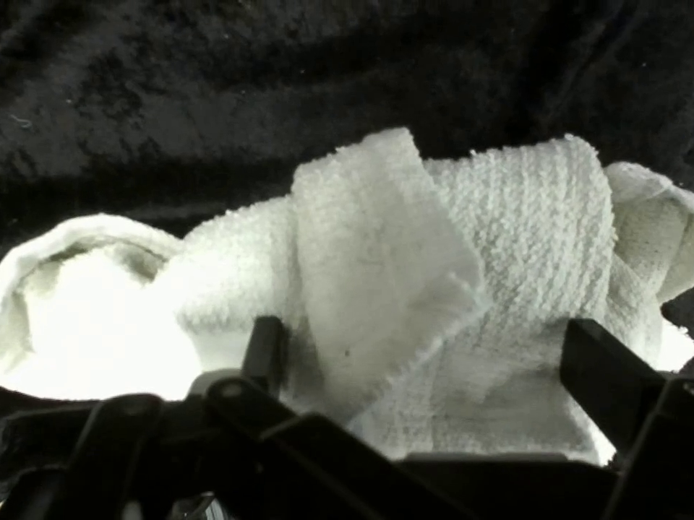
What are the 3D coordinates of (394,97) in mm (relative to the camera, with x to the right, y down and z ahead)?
(15, -53, 174)

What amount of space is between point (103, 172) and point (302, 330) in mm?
91

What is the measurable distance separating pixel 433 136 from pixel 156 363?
118mm

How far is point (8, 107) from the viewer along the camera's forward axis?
16.8cm

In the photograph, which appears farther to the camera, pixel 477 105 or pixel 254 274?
pixel 477 105

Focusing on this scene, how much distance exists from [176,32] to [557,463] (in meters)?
0.155

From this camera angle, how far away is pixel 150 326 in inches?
6.48

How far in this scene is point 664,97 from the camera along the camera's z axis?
0.179 meters

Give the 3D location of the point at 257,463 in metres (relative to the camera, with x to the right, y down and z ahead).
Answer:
(-0.016, 0.037, 0.095)

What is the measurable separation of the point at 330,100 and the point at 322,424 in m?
0.113

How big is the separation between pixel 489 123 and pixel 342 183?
0.060m

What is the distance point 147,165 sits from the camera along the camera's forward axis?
0.178 meters

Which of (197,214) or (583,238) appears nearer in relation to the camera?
(583,238)

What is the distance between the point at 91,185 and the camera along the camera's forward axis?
0.179 m

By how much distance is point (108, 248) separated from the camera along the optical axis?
166mm

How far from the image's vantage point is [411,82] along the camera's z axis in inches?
6.79

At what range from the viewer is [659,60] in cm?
17.4

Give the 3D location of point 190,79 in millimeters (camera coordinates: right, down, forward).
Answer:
(-50, -58, 168)

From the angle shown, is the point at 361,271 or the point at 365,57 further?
the point at 365,57

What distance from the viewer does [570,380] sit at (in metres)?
0.160

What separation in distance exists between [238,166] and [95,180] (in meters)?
0.049
